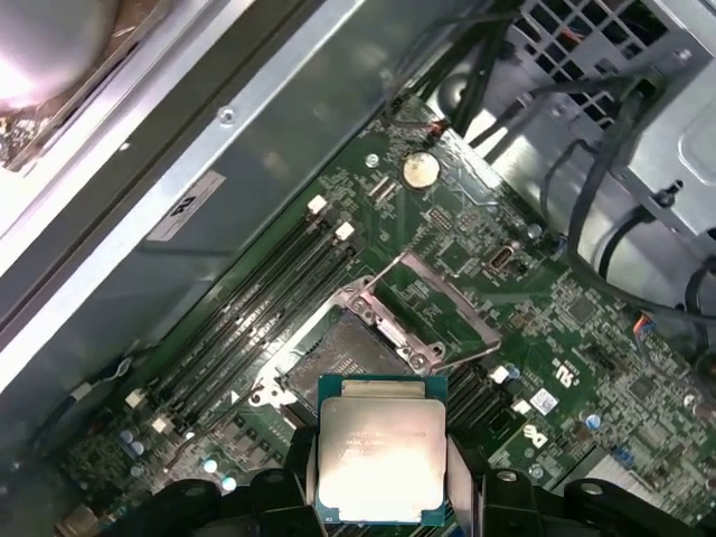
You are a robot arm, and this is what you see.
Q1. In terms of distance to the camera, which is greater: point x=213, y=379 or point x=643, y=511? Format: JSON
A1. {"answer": "point x=213, y=379"}

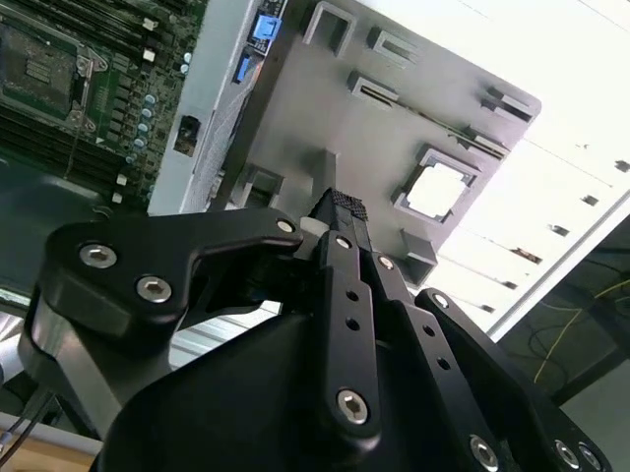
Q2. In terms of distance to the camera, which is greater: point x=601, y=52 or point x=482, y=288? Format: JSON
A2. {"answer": "point x=482, y=288"}

